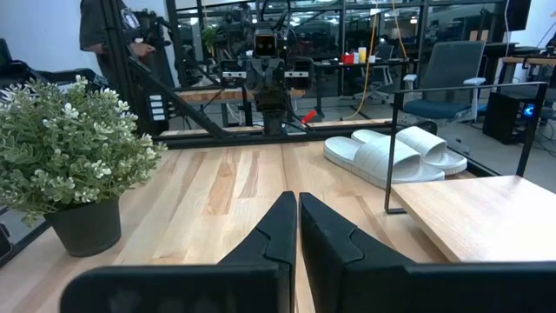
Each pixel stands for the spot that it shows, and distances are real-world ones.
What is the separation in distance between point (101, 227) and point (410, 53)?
376.3cm

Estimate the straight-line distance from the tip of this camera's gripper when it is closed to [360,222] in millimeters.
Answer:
330

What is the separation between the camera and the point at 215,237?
0.392 metres

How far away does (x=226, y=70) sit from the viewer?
0.564 meters

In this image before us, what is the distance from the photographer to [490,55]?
289.9 cm

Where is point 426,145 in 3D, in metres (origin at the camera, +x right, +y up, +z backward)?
(0.288, 0.018, -0.539)

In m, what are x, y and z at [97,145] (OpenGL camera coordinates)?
(-0.189, 0.010, -0.299)

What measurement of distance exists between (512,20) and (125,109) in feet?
12.736

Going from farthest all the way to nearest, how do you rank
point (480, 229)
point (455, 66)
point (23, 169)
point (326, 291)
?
1. point (455, 66)
2. point (480, 229)
3. point (23, 169)
4. point (326, 291)

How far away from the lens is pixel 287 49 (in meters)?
0.565

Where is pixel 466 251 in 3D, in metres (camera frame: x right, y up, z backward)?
(0.191, -0.097, -0.282)

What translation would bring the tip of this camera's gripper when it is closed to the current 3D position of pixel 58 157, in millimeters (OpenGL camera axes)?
(-229, 16, -173)

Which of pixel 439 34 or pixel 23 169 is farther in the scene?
pixel 439 34

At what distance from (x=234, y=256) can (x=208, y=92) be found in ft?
5.821

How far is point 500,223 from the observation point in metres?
0.321

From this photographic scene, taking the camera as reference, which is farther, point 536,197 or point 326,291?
point 536,197

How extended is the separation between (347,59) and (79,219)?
11.331 feet

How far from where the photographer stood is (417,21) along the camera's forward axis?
10.676ft

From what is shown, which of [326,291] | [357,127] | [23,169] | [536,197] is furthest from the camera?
[357,127]

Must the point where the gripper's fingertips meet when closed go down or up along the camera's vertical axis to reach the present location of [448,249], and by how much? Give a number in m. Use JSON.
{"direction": "down", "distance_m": 0.077}

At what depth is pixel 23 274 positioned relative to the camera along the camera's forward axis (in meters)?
0.342

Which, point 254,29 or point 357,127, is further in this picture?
point 357,127

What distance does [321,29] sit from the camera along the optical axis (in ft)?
11.222

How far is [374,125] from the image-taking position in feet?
2.648

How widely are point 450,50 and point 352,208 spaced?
2.095 meters

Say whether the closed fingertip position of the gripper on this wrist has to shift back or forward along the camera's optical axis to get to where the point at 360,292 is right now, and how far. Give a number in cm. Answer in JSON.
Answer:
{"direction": "back", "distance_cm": 5.7}

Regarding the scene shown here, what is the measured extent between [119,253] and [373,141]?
17.81 inches
